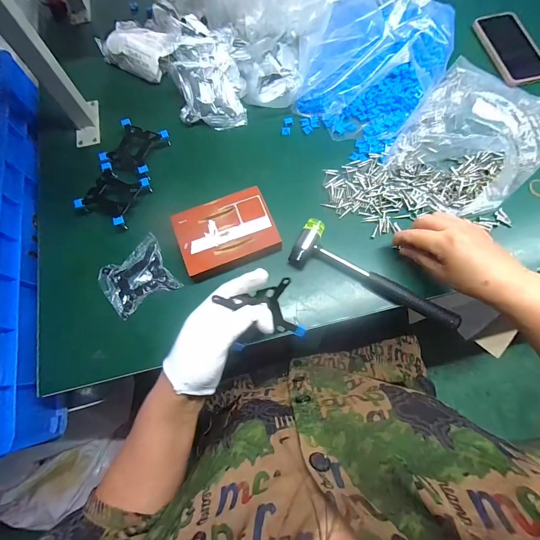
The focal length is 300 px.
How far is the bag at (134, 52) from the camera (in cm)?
56.0
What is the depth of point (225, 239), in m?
0.425
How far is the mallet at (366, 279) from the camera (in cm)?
42.2
